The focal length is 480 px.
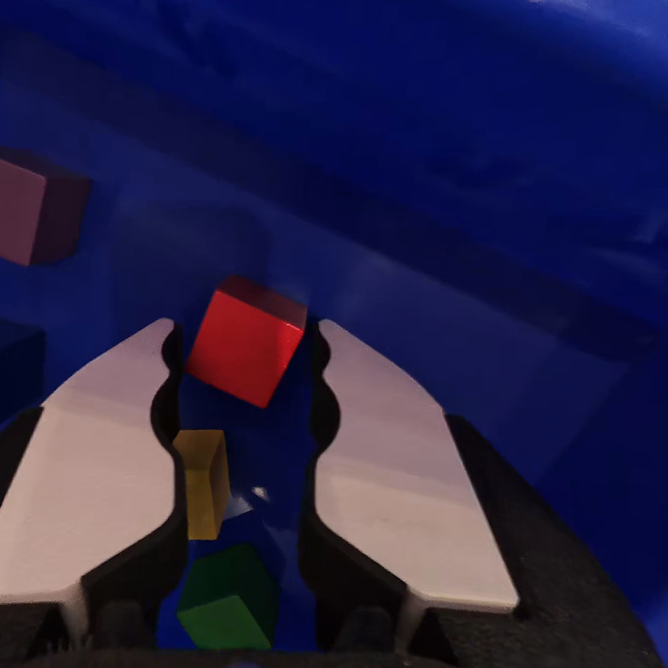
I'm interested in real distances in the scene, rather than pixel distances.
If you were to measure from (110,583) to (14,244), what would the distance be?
0.10 metres

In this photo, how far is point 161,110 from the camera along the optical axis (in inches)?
5.20

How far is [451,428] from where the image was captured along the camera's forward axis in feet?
0.31

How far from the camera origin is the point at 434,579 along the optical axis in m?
0.07

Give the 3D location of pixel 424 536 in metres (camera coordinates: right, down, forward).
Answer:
(0.013, 0.030, 0.072)

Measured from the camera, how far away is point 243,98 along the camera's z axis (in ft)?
0.32

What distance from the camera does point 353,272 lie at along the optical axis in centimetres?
14.6

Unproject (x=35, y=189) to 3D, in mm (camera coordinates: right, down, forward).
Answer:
(-76, -37, 112)

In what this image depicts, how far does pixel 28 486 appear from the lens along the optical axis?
68 mm

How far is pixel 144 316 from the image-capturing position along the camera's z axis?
14.8 centimetres

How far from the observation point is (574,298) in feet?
0.49

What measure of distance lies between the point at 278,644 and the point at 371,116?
0.635 ft

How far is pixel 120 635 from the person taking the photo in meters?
0.05

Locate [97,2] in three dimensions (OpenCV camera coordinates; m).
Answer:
(-0.039, -0.054, 0.075)

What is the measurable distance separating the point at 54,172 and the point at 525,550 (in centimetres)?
13.6
